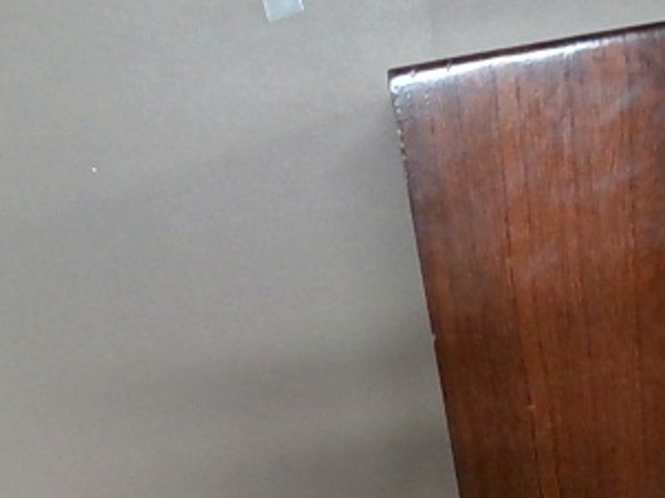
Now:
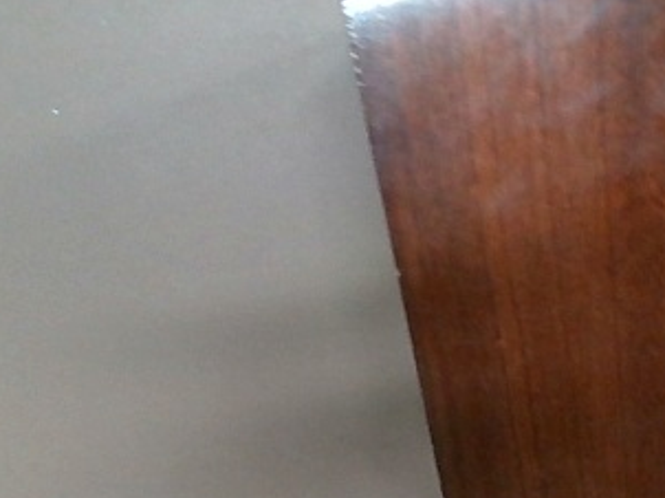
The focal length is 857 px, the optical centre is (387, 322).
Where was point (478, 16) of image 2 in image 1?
[518, 97]
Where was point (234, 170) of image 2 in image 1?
[264, 230]
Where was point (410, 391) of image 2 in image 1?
[429, 449]
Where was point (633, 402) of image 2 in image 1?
[657, 468]
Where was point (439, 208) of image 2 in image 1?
[475, 276]
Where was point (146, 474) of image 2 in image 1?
out of view
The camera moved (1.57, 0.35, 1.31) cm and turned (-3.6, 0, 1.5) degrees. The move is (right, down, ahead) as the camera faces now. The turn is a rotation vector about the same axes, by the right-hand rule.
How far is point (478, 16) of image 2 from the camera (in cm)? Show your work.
Match in image 1: (518, 97)
Lens distortion: small
Corrected for the turn = (518, 97) rotated by (3.6, 0, -1.5) degrees = (514, 35)
Shift in x = 514 − 478 = 36 px
Pixels from centre = 514 − 387 = 127 px
Depth = (focal length × move right − pixels from centre × move ahead) / shift = (857 × 1.57 − 127 × 1.31) / 36 = (1345.49 − 166.37) / 36 = 1179.12 / 36 = 32.8 cm
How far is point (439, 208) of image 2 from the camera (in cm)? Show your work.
Match in image 1: (475, 276)
Lens distortion: small
Corrected for the turn = (475, 276) rotated by (3.6, 0, -1.5) degrees = (474, 219)
Shift in x = 474 − 439 = 35 px
Pixels from centre = 474 − 387 = 87 px
Depth = (focal length × move right − pixels from centre × move ahead) / shift = (857 × 1.57 − 87 × 1.31) / 35 = (1345.49 − 113.97) / 35 = 1231.52 / 35 = 35.2 cm
